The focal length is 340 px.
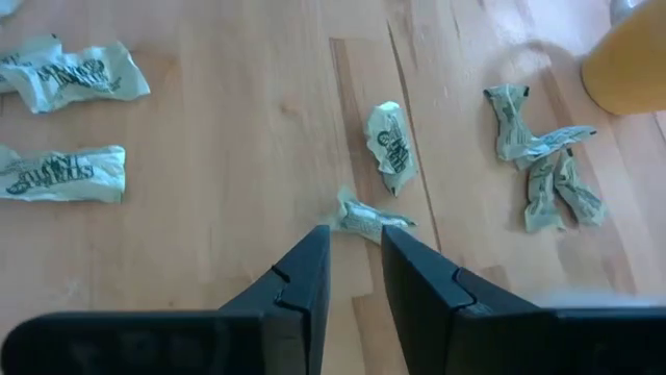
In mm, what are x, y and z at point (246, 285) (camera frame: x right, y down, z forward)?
(-41, 49, 166)

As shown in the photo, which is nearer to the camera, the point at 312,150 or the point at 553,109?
the point at 312,150

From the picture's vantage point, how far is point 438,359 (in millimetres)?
69

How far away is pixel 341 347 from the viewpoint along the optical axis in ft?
0.558

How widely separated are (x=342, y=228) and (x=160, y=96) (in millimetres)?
119

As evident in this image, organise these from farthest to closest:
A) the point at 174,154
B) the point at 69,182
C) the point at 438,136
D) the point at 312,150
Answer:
the point at 438,136 → the point at 312,150 → the point at 174,154 → the point at 69,182

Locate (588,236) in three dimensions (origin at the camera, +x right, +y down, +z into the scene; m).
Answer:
(0.176, 0.035, 0.229)

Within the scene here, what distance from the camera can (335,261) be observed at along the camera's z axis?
0.180 m

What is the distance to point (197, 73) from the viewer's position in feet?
0.607

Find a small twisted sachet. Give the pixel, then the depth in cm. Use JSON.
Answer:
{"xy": [369, 220], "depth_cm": 18.1}

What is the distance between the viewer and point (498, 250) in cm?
20.8

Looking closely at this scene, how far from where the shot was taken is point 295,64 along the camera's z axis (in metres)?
0.202

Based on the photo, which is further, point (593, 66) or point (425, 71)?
point (593, 66)

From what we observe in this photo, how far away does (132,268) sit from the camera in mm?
155

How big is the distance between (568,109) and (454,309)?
0.260 m

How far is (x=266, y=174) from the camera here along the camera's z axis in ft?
0.596

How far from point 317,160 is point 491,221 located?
0.379ft

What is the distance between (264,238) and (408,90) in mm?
130
